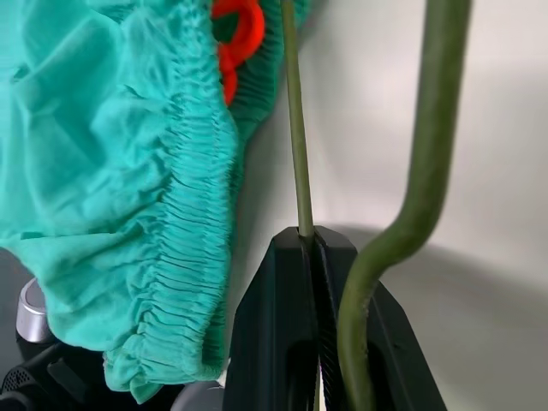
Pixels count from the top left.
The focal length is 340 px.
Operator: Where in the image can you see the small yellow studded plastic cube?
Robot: small yellow studded plastic cube not found
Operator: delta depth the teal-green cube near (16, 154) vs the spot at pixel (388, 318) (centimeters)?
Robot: not found
Operator: Can you estimate how far the spot at pixel (263, 97) is from the spot at pixel (333, 314) (centimeters)?
Robot: 6.9cm
